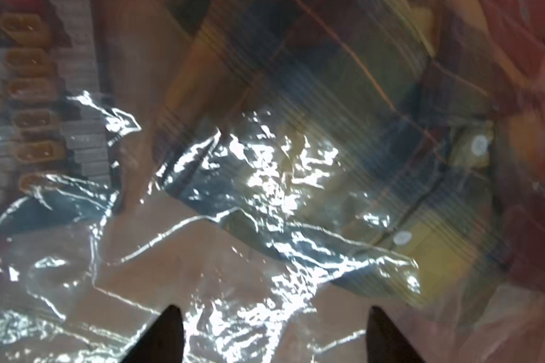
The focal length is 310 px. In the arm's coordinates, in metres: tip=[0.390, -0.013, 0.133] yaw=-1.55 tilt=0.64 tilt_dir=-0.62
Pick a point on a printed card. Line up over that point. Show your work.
Printed card: at (20, 65)
Spot straight below the gripper: (199, 236)
Offset right in the picture ~ -0.093 m
Offset up in the picture ~ 0.093 m
Picture right, in the arm's axes = (cos(yaw), sin(yaw)) = (cos(-1.55), sin(-1.55)) = (0.021, -1.000)
Picture up, in the arm's axes = (-sin(yaw), cos(yaw)) = (1.000, 0.021)
Move = offset right * picture right + offset up * picture up = -0.093 * (0.021, -1.000) + 0.093 * (1.000, 0.021) = (0.091, 0.095) m
New position = tip + move = (0.390, -0.013) + (0.091, 0.095) = (0.481, 0.082) m
Distance to move = sqrt(0.091**2 + 0.095**2) = 0.132 m
Already lined up (within 0.02 m)? 0.132 >= 0.02, so no
